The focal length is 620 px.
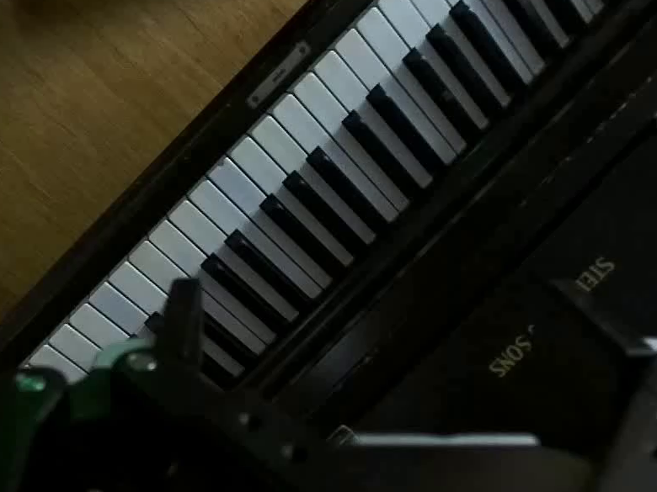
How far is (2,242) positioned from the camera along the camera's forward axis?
45.02 inches

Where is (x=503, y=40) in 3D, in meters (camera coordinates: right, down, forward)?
(0.143, -0.171, 0.534)

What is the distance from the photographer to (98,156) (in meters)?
1.164

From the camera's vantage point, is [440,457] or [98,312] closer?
[440,457]

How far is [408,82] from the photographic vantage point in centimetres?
51.6

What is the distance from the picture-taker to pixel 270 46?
1.735 feet

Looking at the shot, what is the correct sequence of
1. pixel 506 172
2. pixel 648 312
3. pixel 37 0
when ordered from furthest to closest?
pixel 37 0, pixel 648 312, pixel 506 172

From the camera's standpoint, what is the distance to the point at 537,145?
1.738 feet

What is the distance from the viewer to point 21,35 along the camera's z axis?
107.0cm

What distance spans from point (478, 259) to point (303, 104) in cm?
19.5

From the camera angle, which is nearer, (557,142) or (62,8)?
(557,142)

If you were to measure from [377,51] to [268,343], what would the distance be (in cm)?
26.4

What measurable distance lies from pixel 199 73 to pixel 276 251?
2.543ft

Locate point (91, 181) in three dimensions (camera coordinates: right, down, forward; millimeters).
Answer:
(-467, -128, 1170)

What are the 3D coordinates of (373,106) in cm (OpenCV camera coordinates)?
(3.6, -11.6, 51.9)

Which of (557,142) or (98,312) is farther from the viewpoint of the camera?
(557,142)

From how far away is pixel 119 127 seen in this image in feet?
3.814

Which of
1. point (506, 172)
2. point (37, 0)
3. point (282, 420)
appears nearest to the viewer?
point (282, 420)

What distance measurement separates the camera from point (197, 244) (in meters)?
0.501

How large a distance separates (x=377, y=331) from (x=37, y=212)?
0.878 metres

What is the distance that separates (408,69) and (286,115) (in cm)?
10.8

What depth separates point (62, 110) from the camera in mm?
1122

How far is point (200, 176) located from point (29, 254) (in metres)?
0.836
